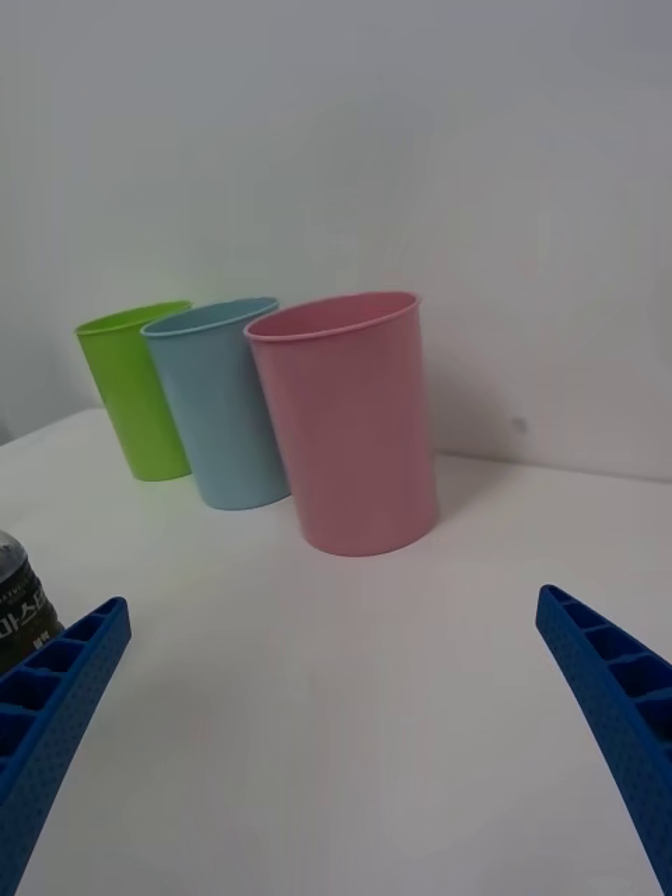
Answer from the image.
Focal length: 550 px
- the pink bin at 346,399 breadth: 139 millimeters.
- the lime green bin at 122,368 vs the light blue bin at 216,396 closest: The light blue bin.
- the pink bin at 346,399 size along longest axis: 268 millimeters.
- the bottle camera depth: 398 millimeters.
